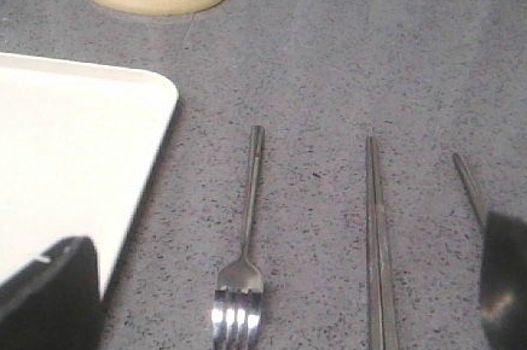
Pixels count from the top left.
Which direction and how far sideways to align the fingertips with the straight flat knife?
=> Right 1.9 inches
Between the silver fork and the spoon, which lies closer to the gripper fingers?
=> The silver fork
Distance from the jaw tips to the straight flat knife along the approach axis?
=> ~7.4 inches
